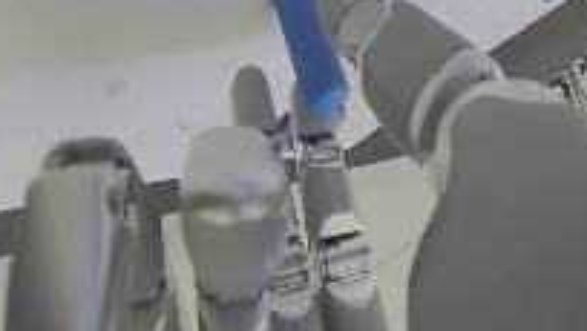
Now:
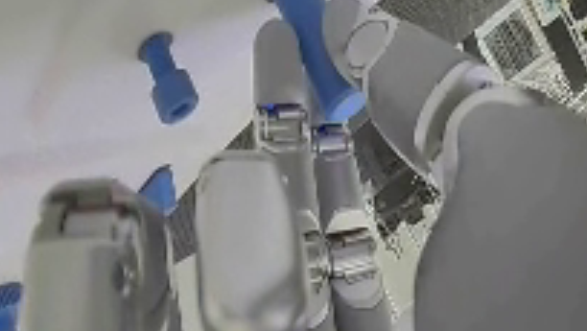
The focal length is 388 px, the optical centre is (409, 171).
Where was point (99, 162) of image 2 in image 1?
[435, 12]
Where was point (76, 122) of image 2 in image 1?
out of view
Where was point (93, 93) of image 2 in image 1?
out of view
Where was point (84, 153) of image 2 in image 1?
out of view
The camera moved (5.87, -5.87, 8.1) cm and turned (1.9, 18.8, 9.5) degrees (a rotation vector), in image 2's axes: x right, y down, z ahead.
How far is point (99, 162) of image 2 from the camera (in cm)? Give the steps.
Same point in image 1: (435, 12)
Lens distortion: too large to triangulate
Depth by eye ≈ 12.7 cm
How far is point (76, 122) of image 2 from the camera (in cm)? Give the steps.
Same point in image 1: out of view, so can't triangulate
Depth by eye ≈ 9.7 cm
